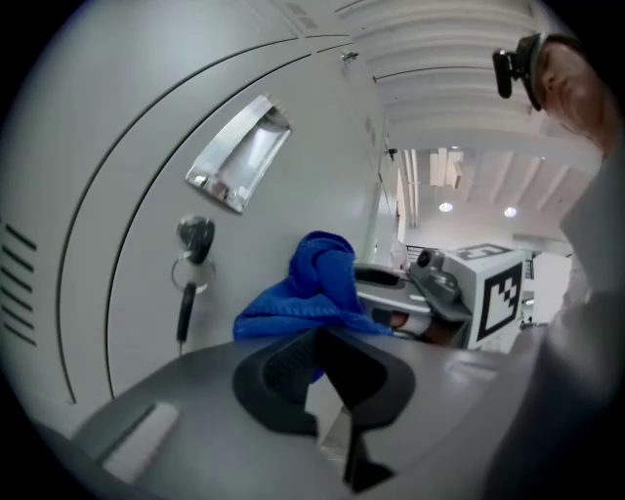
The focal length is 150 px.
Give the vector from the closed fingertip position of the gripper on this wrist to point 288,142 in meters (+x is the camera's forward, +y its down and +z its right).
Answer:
(0.006, -0.152, -0.032)

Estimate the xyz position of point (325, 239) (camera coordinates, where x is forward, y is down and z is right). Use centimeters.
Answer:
(13.0, -0.9, 1.0)

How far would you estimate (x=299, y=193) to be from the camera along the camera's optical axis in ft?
0.444

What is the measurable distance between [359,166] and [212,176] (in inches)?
9.73

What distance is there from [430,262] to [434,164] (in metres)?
5.461

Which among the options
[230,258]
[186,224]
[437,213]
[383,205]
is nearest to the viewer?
[186,224]

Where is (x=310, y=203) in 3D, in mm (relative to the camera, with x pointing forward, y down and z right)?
(149, -48, -5)

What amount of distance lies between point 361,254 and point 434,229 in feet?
22.823

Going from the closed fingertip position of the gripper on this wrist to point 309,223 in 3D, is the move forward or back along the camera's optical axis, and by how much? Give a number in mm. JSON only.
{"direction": "forward", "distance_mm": 41}

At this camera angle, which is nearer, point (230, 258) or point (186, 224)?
point (186, 224)

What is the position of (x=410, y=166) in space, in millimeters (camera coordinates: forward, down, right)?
(3597, -2498, 2862)

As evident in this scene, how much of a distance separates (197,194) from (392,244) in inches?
51.32

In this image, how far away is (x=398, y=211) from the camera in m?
5.338

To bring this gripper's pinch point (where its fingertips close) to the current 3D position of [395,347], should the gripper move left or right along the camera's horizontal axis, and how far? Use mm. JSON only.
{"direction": "right", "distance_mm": 31}

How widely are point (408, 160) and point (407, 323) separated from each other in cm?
499.3

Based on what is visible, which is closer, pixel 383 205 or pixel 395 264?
pixel 383 205

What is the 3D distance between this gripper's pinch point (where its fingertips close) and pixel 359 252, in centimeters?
18.5

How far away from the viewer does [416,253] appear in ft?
18.419

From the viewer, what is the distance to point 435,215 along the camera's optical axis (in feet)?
16.851

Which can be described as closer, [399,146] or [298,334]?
[298,334]

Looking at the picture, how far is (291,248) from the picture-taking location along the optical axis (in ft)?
0.444

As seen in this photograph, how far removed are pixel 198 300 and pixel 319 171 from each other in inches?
6.48

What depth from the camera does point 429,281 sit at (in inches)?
4.12

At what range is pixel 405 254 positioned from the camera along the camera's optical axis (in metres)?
1.198

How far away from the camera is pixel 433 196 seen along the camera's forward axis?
4468 mm

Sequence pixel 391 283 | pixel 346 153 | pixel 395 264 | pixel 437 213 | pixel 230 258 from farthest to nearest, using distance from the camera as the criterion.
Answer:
1. pixel 437 213
2. pixel 395 264
3. pixel 346 153
4. pixel 391 283
5. pixel 230 258

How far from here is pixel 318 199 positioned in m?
0.159
